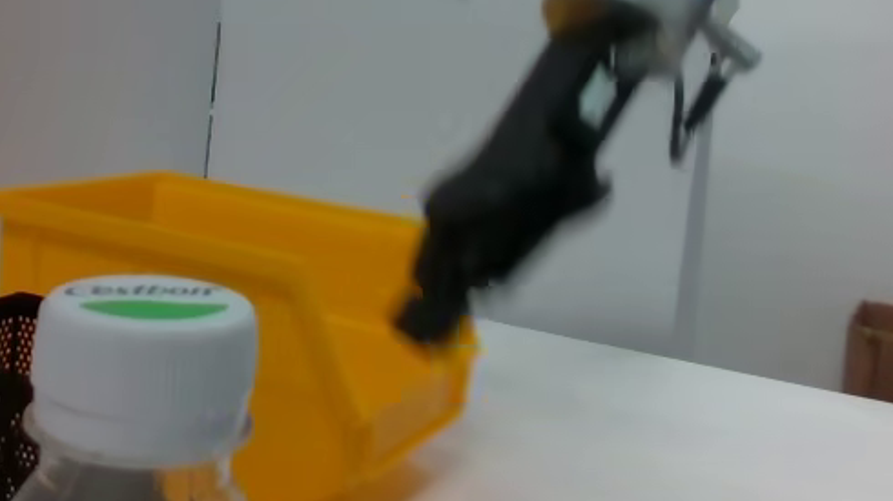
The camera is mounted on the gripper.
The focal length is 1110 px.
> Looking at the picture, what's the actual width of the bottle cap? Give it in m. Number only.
0.031
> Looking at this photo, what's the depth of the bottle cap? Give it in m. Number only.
0.148
